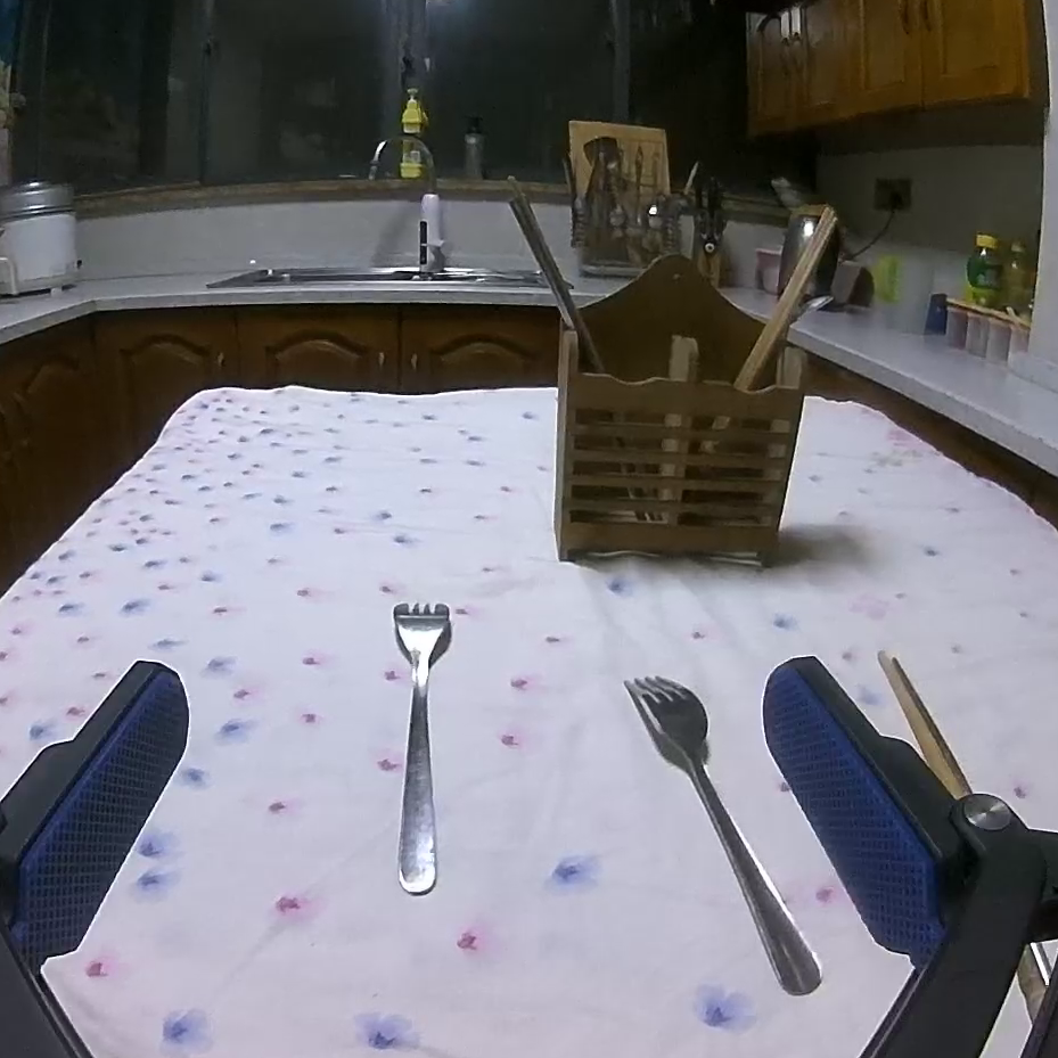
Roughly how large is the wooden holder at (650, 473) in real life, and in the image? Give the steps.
Actual size ≈ 19.7 cm
Opposite edges: (679, 257), (679, 554)
Size in the image = 554 - 257 = 297 px
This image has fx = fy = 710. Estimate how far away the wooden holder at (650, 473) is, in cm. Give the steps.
Depth = focal length · actual size / size in the image = 710 · 19.7 / 297 = 47.1 cm
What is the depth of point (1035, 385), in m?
0.891
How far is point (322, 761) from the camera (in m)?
0.269
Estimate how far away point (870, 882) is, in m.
0.065
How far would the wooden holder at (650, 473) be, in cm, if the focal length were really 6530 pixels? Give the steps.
Depth = focal length · actual size / size in the image = 6530 · 19.7 / 297 = 433.1 cm
